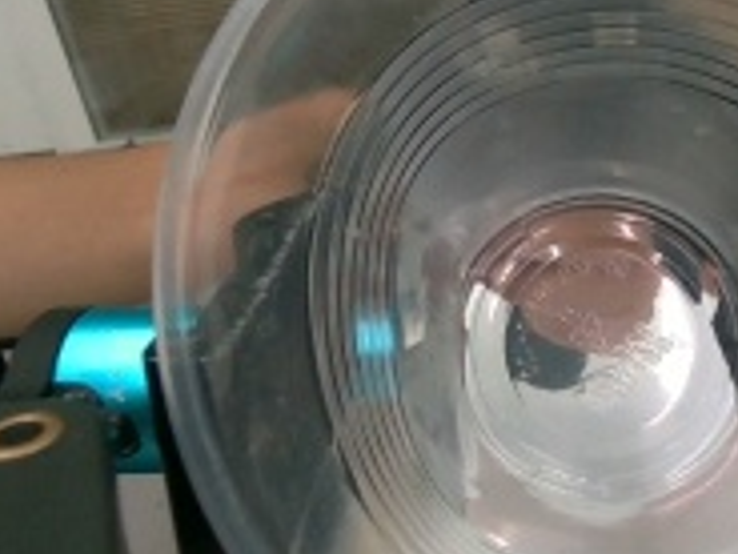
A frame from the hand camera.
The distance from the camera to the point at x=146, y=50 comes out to 2.5 m.
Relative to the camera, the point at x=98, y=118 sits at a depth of 2.6 m.
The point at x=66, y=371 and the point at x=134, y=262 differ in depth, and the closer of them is the point at x=66, y=371.
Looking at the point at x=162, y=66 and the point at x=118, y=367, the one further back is the point at x=162, y=66.
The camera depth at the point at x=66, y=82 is 2.6 m.
